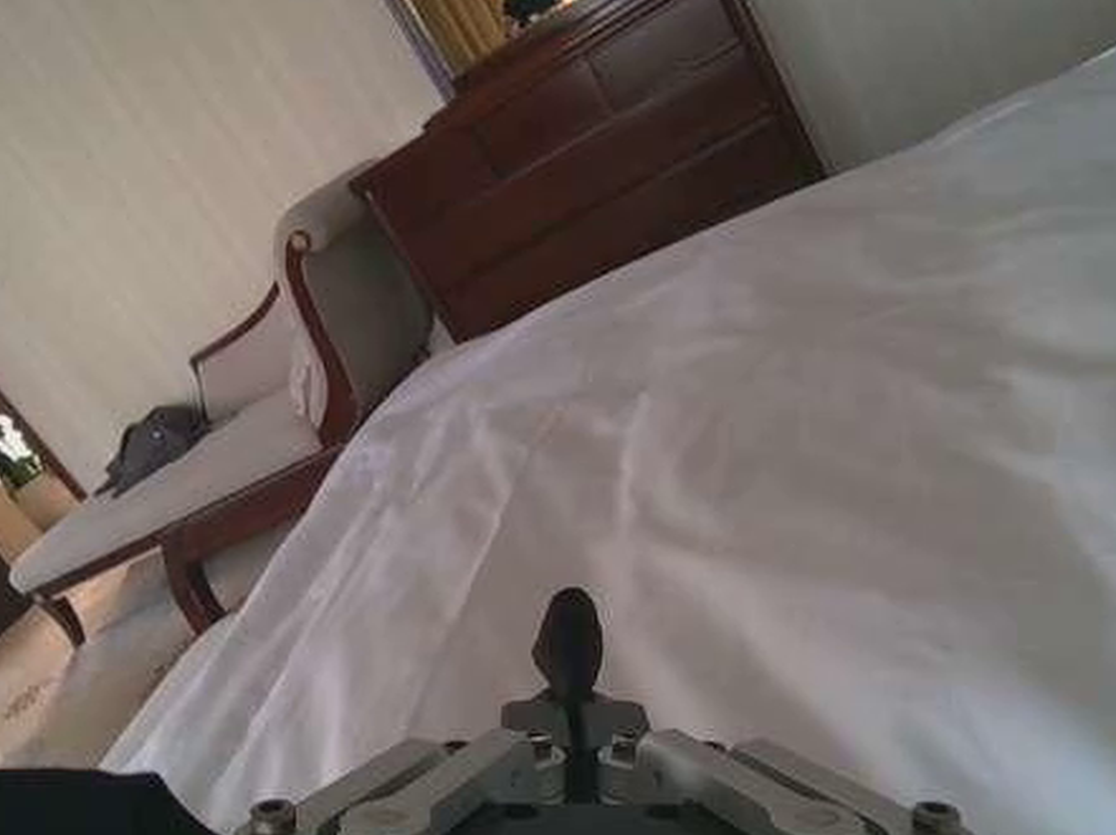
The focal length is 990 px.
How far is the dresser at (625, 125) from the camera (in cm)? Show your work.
Actual size ≈ 114.1 cm
Opposite edges: (388, 235), (769, 59)
Apparent size = √((769 - 388)² + (235 - 59)²) = 420 px
Distance = focal length × actual size / apparent size = 990 × 114.1 / 420 = 268.9 cm
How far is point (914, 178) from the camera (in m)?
0.992
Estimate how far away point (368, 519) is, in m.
0.993
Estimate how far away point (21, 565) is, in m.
3.659
